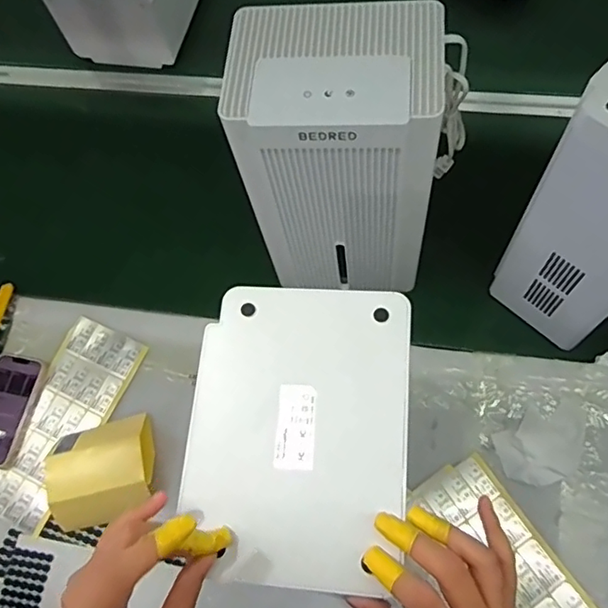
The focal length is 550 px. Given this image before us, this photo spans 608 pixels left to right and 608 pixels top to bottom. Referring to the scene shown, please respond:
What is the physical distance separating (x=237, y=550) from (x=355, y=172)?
34.3 centimetres

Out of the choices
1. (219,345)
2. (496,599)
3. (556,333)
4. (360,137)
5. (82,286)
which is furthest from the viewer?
(82,286)

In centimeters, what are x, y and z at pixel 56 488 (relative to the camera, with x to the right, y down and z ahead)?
(-29.9, 22.3, 65.4)

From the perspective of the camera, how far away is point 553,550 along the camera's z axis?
61.3 cm

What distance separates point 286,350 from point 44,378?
520 millimetres

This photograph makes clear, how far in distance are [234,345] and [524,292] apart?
445 mm

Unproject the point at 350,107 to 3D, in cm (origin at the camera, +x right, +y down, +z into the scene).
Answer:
(3.9, -16.5, 46.4)

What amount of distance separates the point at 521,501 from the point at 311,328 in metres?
0.422

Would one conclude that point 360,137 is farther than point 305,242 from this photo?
No

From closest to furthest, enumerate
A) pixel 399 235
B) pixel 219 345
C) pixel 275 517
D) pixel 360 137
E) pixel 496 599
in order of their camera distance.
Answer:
1. pixel 496 599
2. pixel 275 517
3. pixel 219 345
4. pixel 360 137
5. pixel 399 235

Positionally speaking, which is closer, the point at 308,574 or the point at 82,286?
the point at 308,574

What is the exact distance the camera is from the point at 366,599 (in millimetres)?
315

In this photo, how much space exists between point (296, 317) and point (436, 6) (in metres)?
0.318

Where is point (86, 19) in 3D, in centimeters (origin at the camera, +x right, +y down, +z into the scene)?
(-36.3, -47.6, 93.5)

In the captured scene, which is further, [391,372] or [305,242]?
[305,242]

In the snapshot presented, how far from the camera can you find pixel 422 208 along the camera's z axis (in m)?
0.584

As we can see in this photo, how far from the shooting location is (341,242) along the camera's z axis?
0.636 m

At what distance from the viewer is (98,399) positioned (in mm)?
742

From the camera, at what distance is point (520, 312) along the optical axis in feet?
2.342

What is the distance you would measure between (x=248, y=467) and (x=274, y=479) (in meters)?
0.018

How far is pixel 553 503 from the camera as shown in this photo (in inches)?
24.83

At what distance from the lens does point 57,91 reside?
3.200 ft

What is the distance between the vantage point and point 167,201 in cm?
93.7
